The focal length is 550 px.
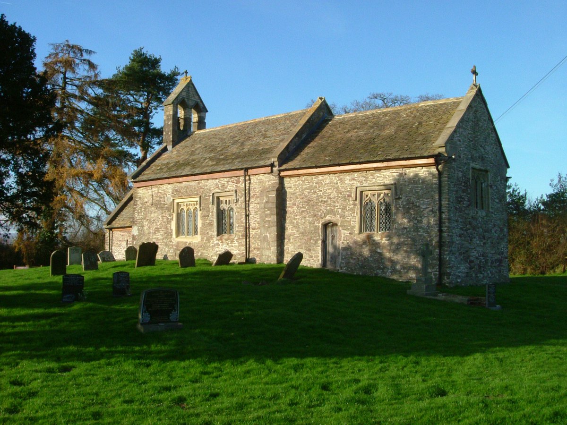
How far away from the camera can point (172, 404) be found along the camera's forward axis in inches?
289

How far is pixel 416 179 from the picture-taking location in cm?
1939

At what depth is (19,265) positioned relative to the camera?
34.3 m

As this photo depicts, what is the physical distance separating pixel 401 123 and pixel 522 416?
16.8 m

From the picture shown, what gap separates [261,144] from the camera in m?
25.5

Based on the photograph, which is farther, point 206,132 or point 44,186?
point 206,132

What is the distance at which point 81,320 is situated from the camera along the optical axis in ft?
38.2

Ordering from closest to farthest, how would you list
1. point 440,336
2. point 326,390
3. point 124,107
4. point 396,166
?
1. point 326,390
2. point 440,336
3. point 396,166
4. point 124,107

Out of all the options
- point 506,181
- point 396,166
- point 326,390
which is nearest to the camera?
point 326,390

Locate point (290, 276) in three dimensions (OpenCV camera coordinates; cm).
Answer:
(22, 208, 1803)

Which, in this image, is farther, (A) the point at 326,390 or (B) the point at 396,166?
(B) the point at 396,166

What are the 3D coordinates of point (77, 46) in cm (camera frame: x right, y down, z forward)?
(-1306, -1048, 3509)

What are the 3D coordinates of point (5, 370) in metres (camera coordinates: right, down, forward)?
(-4.37, 2.48, 8.71)

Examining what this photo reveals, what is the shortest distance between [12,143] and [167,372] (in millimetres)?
8941

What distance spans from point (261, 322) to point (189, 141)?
20.4 meters

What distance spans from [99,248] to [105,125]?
857 centimetres

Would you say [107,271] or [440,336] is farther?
[107,271]

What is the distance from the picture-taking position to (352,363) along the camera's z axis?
9531 mm

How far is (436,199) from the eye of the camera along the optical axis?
18938 millimetres

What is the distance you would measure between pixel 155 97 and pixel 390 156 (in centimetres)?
2812

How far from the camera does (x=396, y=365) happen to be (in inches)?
371

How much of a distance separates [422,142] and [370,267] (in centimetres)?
492

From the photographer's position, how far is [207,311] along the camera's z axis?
41.1 feet
